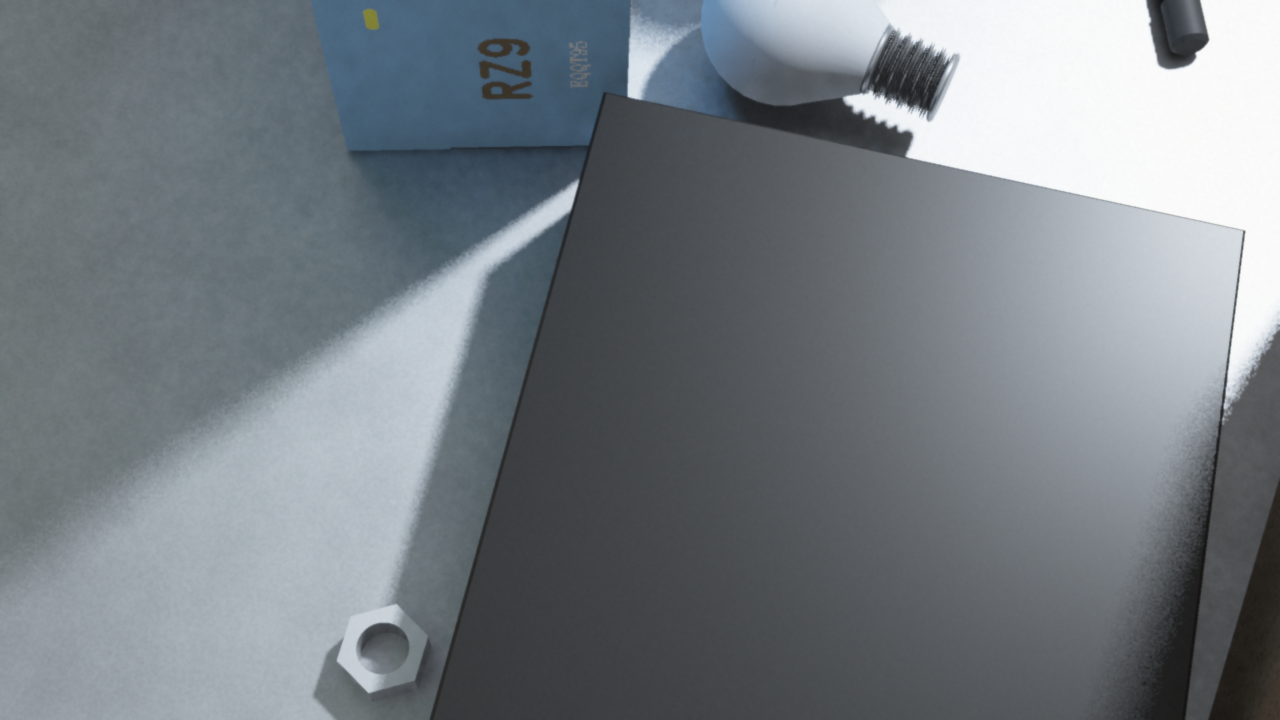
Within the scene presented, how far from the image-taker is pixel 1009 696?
0.344 metres

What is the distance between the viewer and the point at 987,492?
35.8 cm

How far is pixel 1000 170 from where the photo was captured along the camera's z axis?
433 millimetres

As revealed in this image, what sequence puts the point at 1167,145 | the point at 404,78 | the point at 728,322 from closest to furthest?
1. the point at 728,322
2. the point at 404,78
3. the point at 1167,145

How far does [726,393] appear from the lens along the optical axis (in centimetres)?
36.5

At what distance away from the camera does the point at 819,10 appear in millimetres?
407

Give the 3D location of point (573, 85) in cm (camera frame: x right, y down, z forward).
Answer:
(-1.4, -5.8, 40.7)

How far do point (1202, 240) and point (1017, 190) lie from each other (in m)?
0.038

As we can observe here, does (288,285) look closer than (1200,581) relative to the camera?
No

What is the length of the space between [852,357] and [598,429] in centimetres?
5.1

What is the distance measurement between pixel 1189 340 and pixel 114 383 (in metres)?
0.222

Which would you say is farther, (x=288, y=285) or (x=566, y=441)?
(x=288, y=285)

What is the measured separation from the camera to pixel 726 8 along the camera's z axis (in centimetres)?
41.2

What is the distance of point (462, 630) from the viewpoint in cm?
34.6

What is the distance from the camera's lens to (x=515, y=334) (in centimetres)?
41.5

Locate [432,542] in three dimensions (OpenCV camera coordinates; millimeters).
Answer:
(-43, 38, 397)

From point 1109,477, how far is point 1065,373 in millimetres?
22

